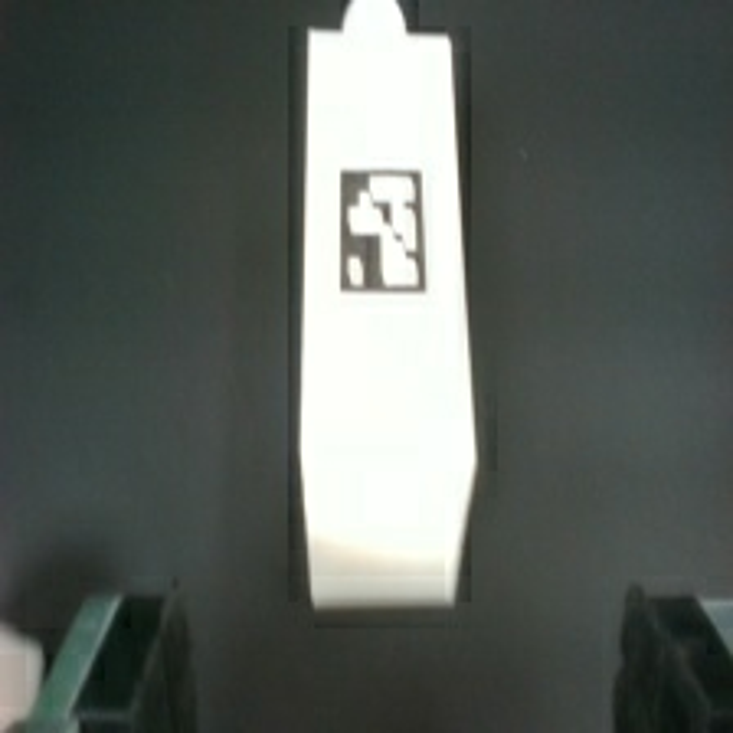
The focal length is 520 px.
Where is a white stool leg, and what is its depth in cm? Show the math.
Pixel: (394, 328)
Endpoints: (302, 304), (466, 304)
Apparent span = 466 - 302 = 164 px
Actual span: about 3.5 cm
Distance from the camera = focal length * actual span / apparent span = 520 * 3.5 / 164 = 11.1 cm
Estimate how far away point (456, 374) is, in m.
0.105
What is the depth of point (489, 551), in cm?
13.1
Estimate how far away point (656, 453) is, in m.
0.139
